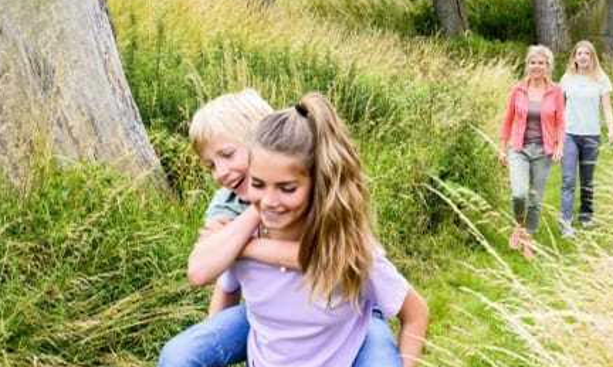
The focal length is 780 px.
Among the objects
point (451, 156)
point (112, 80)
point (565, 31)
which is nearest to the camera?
point (112, 80)

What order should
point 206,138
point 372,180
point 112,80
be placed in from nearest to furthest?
point 206,138, point 112,80, point 372,180

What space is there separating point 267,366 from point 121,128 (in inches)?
110

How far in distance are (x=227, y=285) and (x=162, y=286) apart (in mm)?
1549

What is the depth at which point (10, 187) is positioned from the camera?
394cm

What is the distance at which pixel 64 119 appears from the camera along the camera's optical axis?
4326mm

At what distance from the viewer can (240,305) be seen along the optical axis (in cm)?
241

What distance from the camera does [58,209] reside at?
3888 millimetres

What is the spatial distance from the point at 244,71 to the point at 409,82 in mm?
2740

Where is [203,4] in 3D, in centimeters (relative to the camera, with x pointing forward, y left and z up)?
(878, 116, 201)

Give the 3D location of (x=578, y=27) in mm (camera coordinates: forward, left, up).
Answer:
(17200, -6008, 3453)

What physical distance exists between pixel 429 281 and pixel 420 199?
916 mm

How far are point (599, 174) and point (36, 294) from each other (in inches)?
266

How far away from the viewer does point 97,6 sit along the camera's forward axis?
4688 millimetres

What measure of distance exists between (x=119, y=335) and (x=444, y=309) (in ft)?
7.55

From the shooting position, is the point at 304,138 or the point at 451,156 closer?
the point at 304,138

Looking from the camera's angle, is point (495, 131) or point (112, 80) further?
point (495, 131)

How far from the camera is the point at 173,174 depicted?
5.14 m

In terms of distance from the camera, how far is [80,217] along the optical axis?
153 inches

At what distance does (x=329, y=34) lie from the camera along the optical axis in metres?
10.2

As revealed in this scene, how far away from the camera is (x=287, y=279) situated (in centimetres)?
215

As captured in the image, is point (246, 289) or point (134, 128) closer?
point (246, 289)

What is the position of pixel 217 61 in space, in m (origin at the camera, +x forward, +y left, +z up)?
(7.02, 0.80, 1.10)
